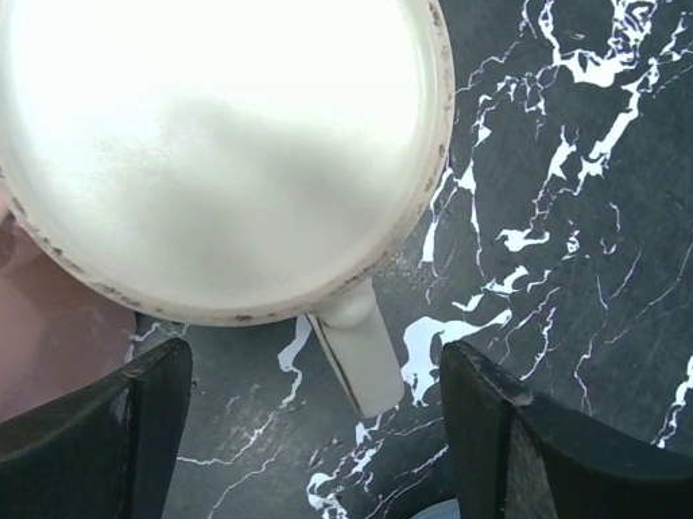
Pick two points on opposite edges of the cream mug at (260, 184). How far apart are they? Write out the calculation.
Actual size ≈ 9.2 cm
Edge pixels: (0, 184), (436, 184)
Size in the image = 436 - 0 = 436 px
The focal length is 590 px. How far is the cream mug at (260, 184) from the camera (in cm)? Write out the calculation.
Depth = focal length * actual size / size in the image = 590 * 9.2 / 436 = 12.4 cm
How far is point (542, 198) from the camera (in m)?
0.251
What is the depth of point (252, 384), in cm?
24.5
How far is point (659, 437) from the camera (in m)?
0.279
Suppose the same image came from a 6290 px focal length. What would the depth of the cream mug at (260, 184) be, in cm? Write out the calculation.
Depth = focal length * actual size / size in the image = 6290 * 9.2 / 436 = 132.7 cm
